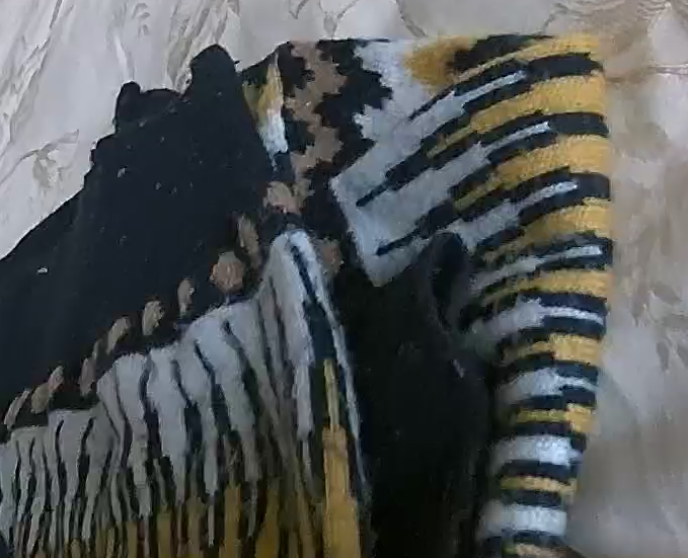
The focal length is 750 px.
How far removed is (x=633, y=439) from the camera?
117 mm

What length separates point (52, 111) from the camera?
0.352 metres

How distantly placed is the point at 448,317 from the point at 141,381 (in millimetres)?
94

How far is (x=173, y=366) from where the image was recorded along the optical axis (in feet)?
0.617

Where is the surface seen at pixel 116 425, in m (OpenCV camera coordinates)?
(-0.064, 0.041, 0.203)

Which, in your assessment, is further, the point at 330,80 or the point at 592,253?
the point at 330,80

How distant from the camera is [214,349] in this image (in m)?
0.178

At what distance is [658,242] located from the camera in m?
0.123

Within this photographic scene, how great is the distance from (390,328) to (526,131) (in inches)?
1.84

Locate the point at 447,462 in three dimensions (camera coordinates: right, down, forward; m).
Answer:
(0.019, 0.032, 0.130)

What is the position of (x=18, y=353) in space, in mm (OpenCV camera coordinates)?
(-129, 28, 280)

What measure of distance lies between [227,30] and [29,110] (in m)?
0.190

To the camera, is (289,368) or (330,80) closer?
(289,368)

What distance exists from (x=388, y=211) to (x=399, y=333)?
0.029 meters

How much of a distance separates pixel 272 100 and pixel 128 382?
8.6 cm

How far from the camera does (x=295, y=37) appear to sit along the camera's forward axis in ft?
0.692

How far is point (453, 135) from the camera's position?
14.9 cm

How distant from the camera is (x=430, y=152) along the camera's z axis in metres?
0.154

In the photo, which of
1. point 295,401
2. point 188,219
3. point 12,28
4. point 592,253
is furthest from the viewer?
point 12,28

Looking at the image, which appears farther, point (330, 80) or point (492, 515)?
point (330, 80)

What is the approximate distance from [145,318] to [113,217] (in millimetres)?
46

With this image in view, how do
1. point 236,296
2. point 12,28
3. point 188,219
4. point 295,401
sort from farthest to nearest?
point 12,28 → point 188,219 → point 236,296 → point 295,401

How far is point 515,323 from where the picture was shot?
0.424 ft
